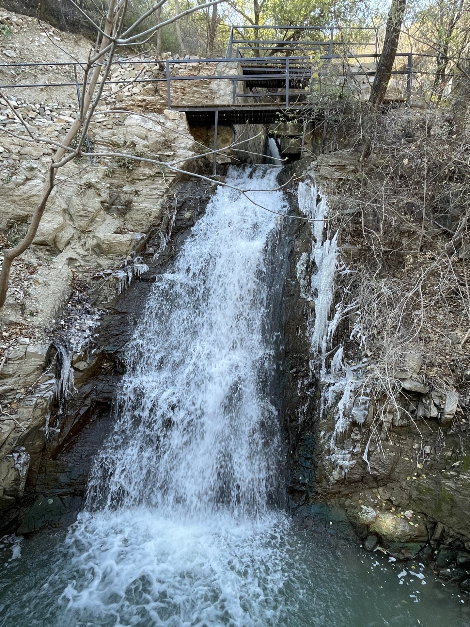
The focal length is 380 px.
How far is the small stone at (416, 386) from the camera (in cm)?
491.4
